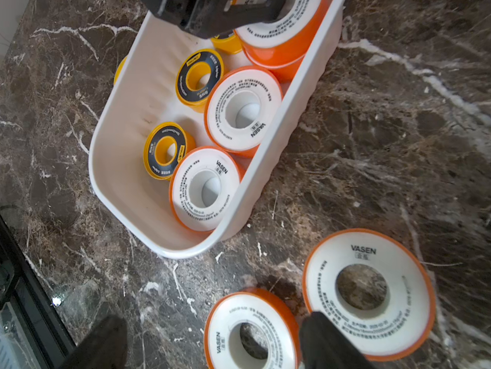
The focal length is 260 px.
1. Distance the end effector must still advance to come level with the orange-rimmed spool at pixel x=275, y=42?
That'd be 14.9 cm.
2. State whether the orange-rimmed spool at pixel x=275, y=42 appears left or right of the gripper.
Right.
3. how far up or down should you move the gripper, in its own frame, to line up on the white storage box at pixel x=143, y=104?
Moving 3.1 cm up aligns it.
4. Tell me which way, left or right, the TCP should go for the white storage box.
Going by the photo, left.
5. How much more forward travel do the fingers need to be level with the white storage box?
Around 21.0 cm forward.
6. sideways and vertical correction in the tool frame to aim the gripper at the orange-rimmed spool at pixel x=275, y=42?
Shift 4.3 cm right and 8.5 cm up.
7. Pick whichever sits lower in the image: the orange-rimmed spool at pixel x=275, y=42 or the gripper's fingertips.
The gripper's fingertips are lower in the image.
